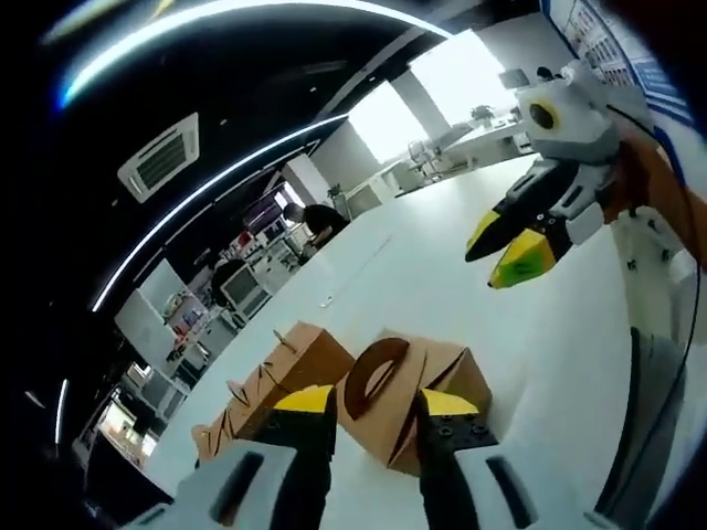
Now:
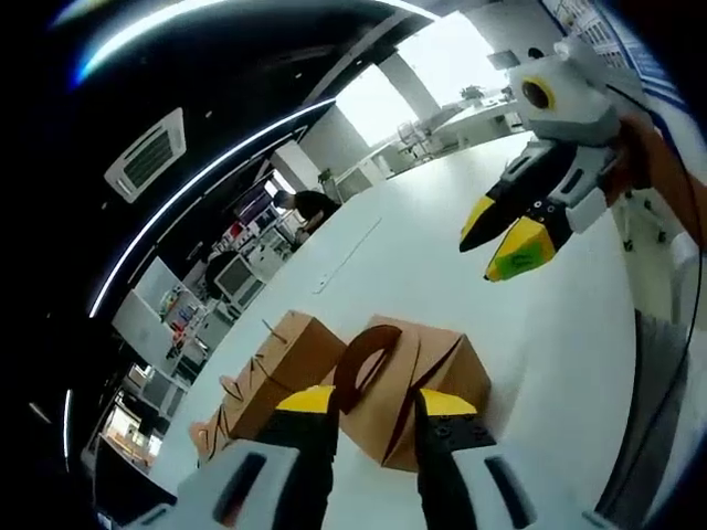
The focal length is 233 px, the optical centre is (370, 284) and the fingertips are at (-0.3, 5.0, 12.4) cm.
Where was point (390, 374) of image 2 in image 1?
[398, 383]
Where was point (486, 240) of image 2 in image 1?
[491, 251]
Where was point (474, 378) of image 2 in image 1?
[476, 388]
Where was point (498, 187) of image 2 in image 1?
[504, 203]
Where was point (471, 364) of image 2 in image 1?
[473, 375]
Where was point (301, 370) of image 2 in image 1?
[310, 379]
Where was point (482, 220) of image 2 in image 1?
[487, 232]
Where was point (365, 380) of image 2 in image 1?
[373, 389]
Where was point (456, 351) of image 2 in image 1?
[460, 363]
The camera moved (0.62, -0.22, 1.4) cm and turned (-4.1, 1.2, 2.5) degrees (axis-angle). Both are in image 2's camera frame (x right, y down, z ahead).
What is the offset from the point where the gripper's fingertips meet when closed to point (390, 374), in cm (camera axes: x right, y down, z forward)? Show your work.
In image 1: (398, 383)
Lens distortion: too large to triangulate
Depth by eye ≈ 14.6 cm
Right of the camera ≈ 1.3 cm
Down from the camera ≈ 5.9 cm
Offset = (right, down, depth) − fingertips = (1.3, 5.9, 14.6) − (-0.3, 5.0, 12.4) = (1.6, 0.9, 2.2) cm
Between the fingers? no
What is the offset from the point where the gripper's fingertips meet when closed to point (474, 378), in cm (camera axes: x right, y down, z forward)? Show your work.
In image 1: (476, 388)
Lens distortion: too large to triangulate
Depth by eye ≈ 15.3 cm
Right of the camera ≈ 7.8 cm
Down from the camera ≈ 7.0 cm
Offset = (right, down, depth) − fingertips = (7.8, 7.0, 15.3) − (-0.3, 5.0, 12.4) = (8.1, 2.0, 2.9) cm
Between the fingers? no
